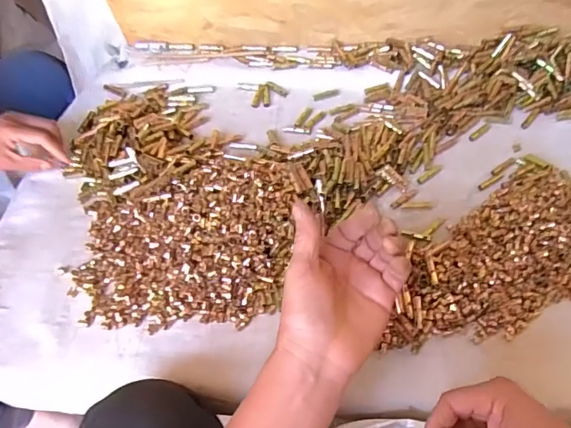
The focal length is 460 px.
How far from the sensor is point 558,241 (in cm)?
49.4

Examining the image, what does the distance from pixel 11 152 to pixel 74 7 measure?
0.30 meters

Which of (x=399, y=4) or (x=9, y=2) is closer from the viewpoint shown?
(x=399, y=4)

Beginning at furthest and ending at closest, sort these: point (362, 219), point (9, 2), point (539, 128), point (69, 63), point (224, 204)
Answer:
1. point (9, 2)
2. point (69, 63)
3. point (539, 128)
4. point (224, 204)
5. point (362, 219)

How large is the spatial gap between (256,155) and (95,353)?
33.0 centimetres

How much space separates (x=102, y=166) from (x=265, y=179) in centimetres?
24.2

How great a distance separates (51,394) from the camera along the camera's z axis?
20.09 inches

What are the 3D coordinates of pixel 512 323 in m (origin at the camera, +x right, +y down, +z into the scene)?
(0.249, 0.120, 0.468)

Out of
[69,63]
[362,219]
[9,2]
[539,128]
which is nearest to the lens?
[362,219]

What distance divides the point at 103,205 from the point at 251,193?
219 millimetres

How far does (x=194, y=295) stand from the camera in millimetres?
538

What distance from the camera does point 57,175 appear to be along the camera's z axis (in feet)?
2.30

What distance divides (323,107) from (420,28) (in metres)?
0.20

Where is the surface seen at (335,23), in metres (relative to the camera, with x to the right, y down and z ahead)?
(0.083, -0.297, 0.755)

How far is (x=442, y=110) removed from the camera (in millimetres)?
676

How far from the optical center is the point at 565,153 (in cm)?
61.8

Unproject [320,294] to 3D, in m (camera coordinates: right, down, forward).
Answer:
(0.028, 0.064, 0.355)

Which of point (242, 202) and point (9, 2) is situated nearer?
point (242, 202)

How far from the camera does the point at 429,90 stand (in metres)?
0.71

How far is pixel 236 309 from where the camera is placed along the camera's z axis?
0.53 m

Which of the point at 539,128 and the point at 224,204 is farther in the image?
the point at 539,128

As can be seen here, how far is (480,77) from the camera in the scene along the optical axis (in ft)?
2.30

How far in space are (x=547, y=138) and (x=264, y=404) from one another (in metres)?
0.56
